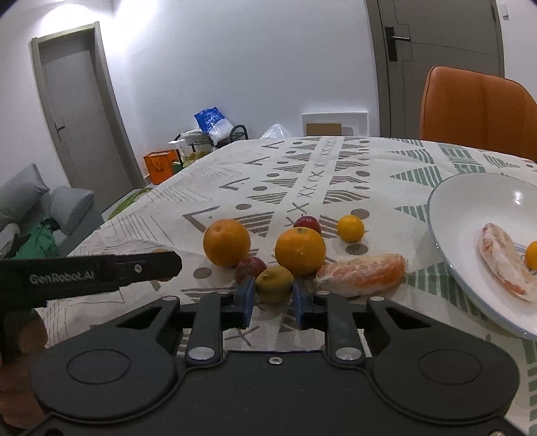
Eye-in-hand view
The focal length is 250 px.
Q: Judging by the image, how wide do you think the small orange fruit near (226, 239) is in centimeters? Spell it out.
A: four centimetres
Q: Which has the larger distance to the camera, the small orange fruit near (226, 239) or the pale peeled segment near (366, 274)?
A: the small orange fruit
